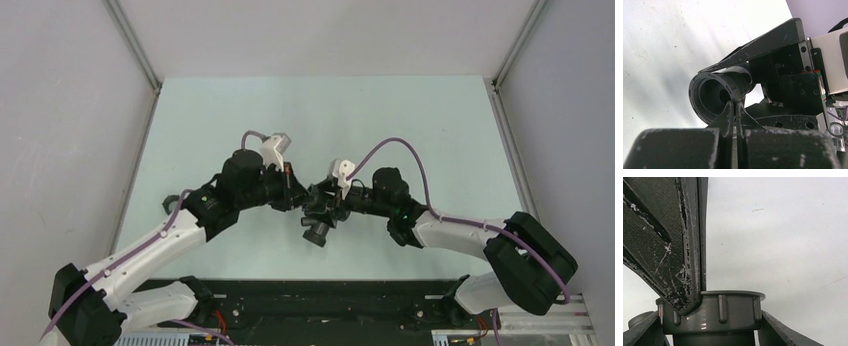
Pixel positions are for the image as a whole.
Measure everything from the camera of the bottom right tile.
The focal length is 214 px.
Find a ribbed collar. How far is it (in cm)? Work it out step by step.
Position in the image: (722, 309)
Opposite edges: (710, 291), (712, 332)
Size in pixels = sqrt((712 - 710)^2 + (332 - 291)^2) = 41 px
Real size ≈ 2.1 cm
Distance = focal length * real size / size in pixels = 214 * 2.1 / 41 = 11.0 cm
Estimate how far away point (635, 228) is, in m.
0.10
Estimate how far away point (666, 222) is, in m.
0.09
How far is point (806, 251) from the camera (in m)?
0.38
